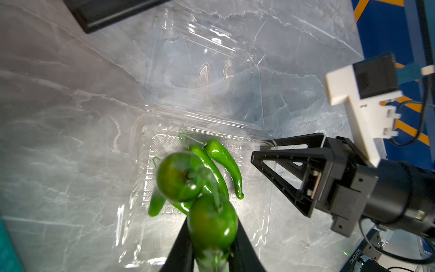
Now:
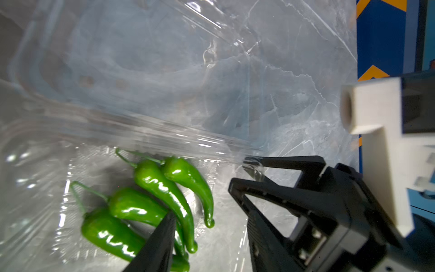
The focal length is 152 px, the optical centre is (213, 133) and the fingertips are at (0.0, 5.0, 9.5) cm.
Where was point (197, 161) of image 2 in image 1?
[227, 146]
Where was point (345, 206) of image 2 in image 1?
[331, 151]
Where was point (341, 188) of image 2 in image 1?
[333, 145]
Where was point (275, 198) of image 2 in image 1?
[285, 156]
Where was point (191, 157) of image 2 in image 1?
[223, 143]
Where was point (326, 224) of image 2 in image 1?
[319, 164]
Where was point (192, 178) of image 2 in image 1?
[225, 155]
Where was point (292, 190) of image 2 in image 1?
[296, 150]
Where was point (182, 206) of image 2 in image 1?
[220, 177]
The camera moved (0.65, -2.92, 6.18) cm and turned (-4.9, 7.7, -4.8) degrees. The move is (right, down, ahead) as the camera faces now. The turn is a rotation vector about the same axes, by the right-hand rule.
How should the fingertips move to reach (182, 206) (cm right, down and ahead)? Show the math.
Match in image 1: (220, 177)
Lens distortion: small
Corrected for the turn = (220, 177) rotated by (4.9, -7.7, 4.8) degrees = (196, 163)
Disparity in y = 163 - 206 = -43 px
Pixels from centre = 163 - 133 = 30 px
Depth = (focal length * move down - pixels from centre * move ahead) / disparity = (152 * (-2.92) - 30 * 6.18) / (-43) = (-443.84 - 185.4) / (-43) = -629.24 / (-43) = 14.6 cm
Right of the camera: about -2.9 cm
Down from the camera: about 6.5 cm
Offset = (right, down, depth) - fingertips = (-2.9, 6.5, 14.6) - (0.0, 5.0, 9.5) = (-2.9, 1.5, 5.1) cm
Between the fingers? no
